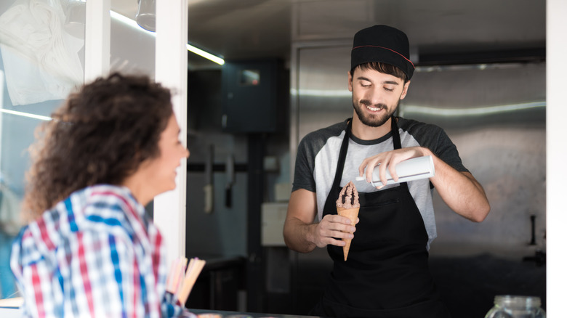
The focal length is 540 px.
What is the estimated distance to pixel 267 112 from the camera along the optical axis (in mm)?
4684

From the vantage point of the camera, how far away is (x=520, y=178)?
379 centimetres

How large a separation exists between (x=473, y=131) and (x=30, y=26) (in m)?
2.98

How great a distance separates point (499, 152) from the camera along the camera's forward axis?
12.6 feet

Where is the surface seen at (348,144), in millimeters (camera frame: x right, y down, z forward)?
(263, -60, 2199)

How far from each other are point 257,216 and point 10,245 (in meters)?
3.23

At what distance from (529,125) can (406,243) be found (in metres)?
2.25

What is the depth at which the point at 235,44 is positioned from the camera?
13.9 ft

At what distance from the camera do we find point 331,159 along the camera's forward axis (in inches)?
86.3

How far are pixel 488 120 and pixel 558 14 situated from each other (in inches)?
104

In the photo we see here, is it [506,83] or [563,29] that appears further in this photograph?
[506,83]

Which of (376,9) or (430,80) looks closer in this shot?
(376,9)

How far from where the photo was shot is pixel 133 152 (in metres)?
0.84

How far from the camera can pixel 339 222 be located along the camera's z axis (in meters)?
1.77

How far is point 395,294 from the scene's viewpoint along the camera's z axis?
1.93m

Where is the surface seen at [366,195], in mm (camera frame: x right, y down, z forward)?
(323, 144, 2129)

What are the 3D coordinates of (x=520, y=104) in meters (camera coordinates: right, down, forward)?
(1.67, -0.38, 3.84)

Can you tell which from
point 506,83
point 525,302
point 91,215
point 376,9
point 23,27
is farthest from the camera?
point 506,83

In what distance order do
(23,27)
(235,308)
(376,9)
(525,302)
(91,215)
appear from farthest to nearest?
1. (235,308)
2. (376,9)
3. (23,27)
4. (525,302)
5. (91,215)

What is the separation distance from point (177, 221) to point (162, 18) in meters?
0.63

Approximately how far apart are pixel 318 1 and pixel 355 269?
174 centimetres

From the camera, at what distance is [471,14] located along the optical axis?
3.28 metres

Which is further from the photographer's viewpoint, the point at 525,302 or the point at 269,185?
the point at 269,185
